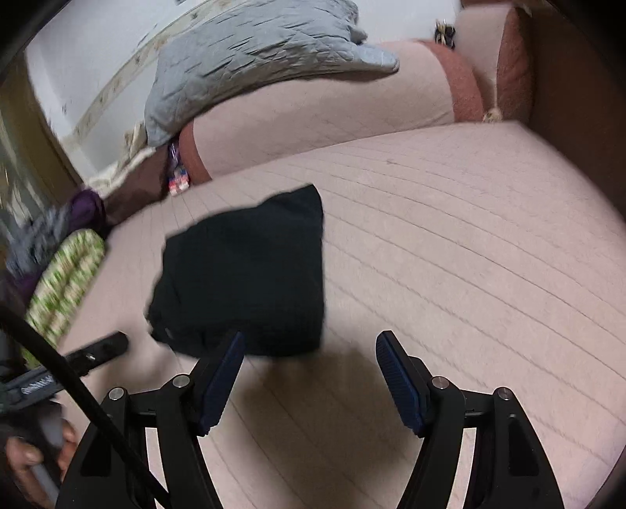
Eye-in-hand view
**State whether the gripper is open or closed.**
The gripper is open, with its two fingers spread apart.

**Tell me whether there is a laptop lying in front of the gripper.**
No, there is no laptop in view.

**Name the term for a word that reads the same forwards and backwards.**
A palindrome

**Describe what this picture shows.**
A black gripper is held over a pale pink quilted surface with a folded black cloth on it, while a grey quilted pillow rests on a pink bolster behind and other fabrics are piled at the left.

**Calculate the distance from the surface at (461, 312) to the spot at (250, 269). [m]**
Roughly 0.183 meters

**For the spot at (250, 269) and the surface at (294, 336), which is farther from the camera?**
The spot at (250, 269)

